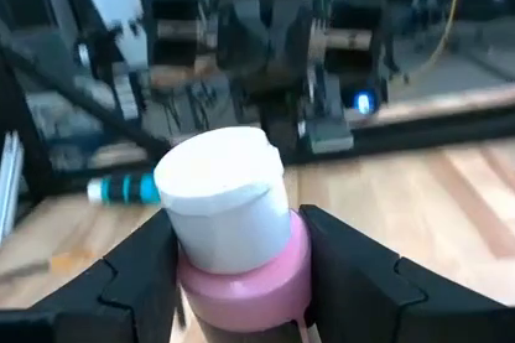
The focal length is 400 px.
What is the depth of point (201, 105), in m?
1.818
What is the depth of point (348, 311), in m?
0.075
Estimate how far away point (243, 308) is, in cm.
8.2
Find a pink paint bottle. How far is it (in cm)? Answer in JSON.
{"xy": [239, 229], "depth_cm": 7.8}
